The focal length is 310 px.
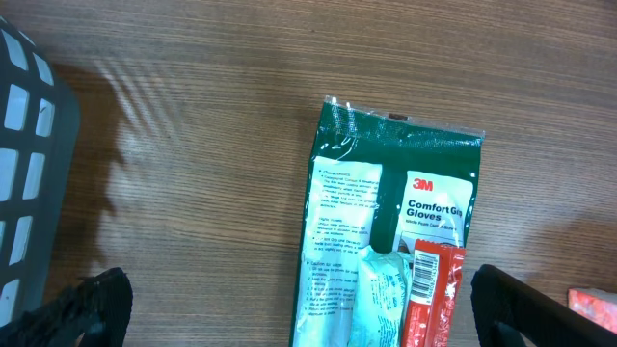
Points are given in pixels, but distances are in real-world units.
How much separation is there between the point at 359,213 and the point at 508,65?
0.189 metres

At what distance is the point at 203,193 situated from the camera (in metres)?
0.236

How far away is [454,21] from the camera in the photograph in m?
0.267

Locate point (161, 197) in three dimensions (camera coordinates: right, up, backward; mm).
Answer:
(-111, -17, -233)

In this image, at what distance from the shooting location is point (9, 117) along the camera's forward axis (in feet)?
0.528

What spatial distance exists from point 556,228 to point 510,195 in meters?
0.053

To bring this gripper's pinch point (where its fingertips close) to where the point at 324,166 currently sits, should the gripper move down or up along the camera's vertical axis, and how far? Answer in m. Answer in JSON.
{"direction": "up", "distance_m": 0.040}

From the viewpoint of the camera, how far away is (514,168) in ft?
0.877

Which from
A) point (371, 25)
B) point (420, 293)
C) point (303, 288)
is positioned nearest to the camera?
point (420, 293)

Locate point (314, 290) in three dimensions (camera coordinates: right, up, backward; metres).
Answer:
(0.003, -0.083, -0.223)

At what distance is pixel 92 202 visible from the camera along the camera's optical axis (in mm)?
227

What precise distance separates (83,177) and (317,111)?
18.1 centimetres

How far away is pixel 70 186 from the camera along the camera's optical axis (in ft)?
0.741

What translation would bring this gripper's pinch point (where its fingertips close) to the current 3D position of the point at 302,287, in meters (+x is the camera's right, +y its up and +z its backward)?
(-0.005, -0.048, -0.130)

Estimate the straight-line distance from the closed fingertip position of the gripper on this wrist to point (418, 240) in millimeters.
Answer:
136

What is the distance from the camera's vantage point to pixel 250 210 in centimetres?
24.0

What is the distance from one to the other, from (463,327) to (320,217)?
0.147 meters

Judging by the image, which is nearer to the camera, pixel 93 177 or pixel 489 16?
pixel 93 177

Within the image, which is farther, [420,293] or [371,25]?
[371,25]

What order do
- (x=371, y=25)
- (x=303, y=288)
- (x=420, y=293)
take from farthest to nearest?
(x=371, y=25), (x=303, y=288), (x=420, y=293)

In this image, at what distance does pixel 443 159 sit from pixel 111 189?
251mm

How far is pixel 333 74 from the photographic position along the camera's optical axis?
25.3 cm

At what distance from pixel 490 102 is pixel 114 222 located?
0.317m

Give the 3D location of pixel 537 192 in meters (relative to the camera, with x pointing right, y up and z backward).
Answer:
(0.197, -0.016, -0.269)

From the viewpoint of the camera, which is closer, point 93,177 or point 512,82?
point 93,177

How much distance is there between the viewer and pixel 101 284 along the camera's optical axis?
0.259 feet

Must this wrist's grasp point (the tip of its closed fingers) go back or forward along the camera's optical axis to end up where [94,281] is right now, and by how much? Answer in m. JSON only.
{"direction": "back", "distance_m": 0.017}
